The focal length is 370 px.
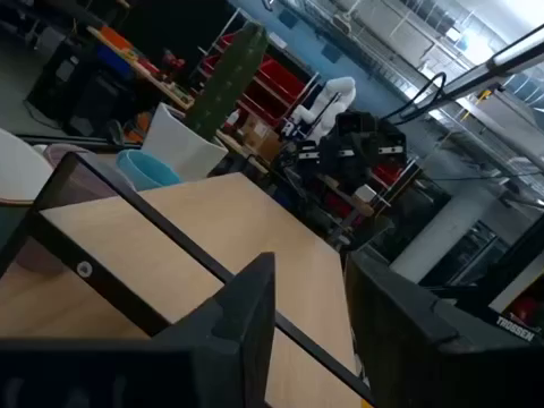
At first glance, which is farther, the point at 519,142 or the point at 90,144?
the point at 519,142

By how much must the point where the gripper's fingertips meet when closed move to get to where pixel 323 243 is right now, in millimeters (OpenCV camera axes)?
(58, 34, 396)

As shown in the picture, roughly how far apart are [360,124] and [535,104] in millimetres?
3687

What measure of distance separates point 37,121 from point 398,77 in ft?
12.528

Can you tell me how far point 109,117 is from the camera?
9.151ft

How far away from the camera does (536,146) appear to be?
3.803m

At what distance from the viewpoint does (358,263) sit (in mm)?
95

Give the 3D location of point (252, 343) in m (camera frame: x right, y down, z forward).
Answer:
(-0.004, 0.026, 0.068)

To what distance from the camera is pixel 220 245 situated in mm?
265

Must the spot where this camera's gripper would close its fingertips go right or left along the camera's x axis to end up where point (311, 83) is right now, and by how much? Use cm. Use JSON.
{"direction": "right", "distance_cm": 44.2}

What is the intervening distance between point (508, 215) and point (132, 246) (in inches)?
211.96

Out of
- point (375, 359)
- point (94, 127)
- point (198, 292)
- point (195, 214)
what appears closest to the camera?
point (375, 359)

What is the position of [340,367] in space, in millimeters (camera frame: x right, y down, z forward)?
(30, 72, 159)

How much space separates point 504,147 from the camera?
170.84 inches

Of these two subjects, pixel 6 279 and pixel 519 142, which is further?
pixel 519 142

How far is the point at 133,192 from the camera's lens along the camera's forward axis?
0.164 metres

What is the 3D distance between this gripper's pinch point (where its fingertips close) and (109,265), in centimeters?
9.9

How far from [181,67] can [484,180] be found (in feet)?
12.701

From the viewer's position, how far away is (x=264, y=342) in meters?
0.087

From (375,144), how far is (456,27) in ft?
12.777

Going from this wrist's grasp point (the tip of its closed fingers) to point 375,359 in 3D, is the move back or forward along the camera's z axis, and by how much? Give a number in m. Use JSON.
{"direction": "back", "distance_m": 0.027}

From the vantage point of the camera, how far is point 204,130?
648mm

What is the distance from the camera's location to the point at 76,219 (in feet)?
0.572

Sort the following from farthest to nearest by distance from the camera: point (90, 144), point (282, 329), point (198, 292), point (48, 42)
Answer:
point (48, 42), point (90, 144), point (198, 292), point (282, 329)

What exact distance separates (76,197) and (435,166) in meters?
5.027

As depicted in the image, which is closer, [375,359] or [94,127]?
[375,359]

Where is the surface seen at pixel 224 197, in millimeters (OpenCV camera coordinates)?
(-48, -6, 379)
